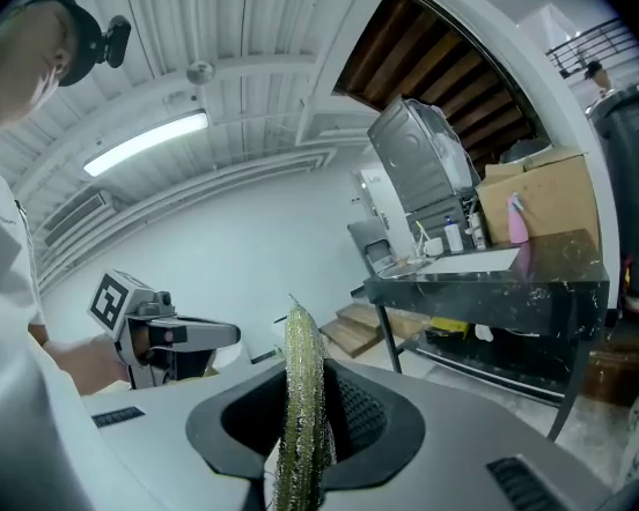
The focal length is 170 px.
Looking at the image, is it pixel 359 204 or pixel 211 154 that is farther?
pixel 359 204

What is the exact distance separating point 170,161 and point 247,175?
3.378ft

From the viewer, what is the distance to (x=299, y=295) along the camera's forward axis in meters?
2.518

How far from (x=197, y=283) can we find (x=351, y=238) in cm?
247.4

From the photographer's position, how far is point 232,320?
2151 millimetres

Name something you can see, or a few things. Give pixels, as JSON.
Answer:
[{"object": "sponge", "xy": [296, 416]}]

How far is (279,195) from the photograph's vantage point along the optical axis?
2.642 metres

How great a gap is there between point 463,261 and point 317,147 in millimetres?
2599

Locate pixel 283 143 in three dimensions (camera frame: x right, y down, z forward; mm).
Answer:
(-539, -1721, 2431)

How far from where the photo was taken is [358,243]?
2.727 m

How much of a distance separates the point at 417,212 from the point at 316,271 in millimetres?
1687

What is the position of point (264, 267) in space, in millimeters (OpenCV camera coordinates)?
(-785, 168, 2412)

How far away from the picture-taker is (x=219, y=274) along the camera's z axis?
219.7 cm

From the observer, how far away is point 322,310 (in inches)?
102.57

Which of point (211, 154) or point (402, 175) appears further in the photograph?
point (211, 154)

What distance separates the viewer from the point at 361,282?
288.7cm

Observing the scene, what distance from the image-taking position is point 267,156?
2210 millimetres

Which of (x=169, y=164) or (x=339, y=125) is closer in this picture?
(x=169, y=164)
